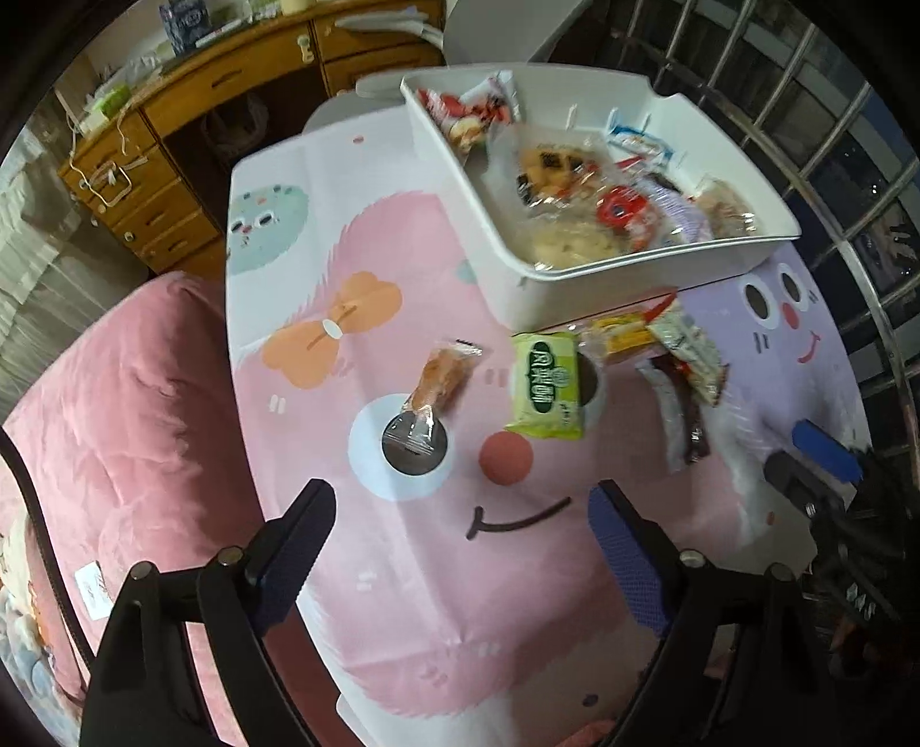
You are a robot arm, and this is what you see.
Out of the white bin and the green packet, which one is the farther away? green packet
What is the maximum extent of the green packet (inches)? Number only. 2.7
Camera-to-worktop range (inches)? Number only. 7.6
